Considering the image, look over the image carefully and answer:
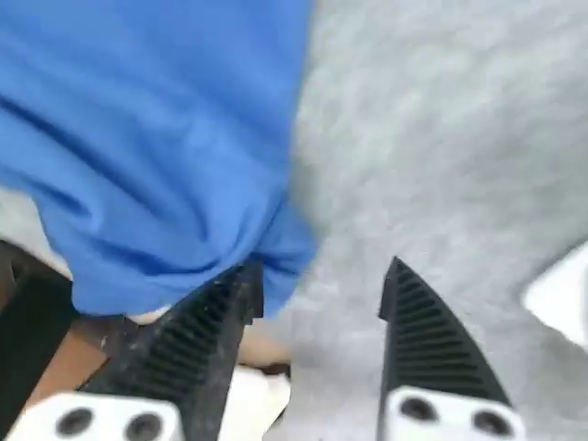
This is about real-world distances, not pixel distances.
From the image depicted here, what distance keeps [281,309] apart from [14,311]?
0.453ft

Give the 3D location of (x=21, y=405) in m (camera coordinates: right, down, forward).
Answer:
(-0.132, 0.090, 0.202)

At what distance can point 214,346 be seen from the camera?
0.317 ft

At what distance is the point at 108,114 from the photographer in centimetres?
16.6

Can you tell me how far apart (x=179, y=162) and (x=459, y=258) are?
13.4 cm

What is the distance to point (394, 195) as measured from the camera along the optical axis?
0.179 metres

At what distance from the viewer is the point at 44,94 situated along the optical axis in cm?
16.3

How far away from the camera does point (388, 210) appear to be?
0.184 metres

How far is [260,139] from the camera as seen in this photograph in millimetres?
166

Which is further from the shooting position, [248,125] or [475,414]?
[248,125]

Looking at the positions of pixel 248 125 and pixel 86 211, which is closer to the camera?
pixel 248 125

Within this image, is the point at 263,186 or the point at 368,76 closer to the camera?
the point at 368,76

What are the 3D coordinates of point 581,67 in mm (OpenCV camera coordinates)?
(93, -50, 137)

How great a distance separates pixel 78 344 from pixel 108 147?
14.8 cm

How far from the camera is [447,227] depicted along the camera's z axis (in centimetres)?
18.7

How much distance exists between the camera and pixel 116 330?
0.848 ft

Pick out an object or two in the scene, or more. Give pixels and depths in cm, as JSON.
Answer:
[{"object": "blue cloth", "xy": [154, 138], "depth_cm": 17.0}]

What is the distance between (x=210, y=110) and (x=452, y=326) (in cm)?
11.4
